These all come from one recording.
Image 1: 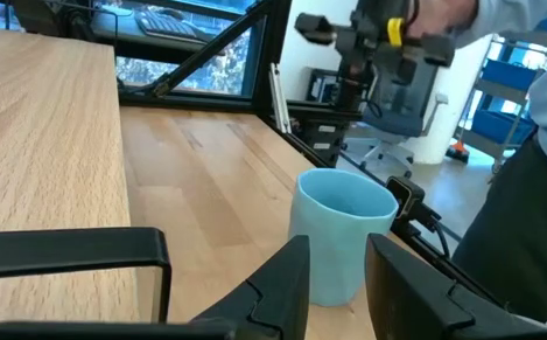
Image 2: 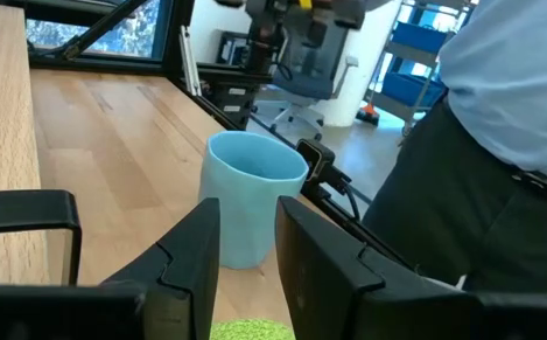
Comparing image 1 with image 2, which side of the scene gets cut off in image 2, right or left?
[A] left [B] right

[A] left

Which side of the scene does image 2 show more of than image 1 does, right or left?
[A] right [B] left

[A] right

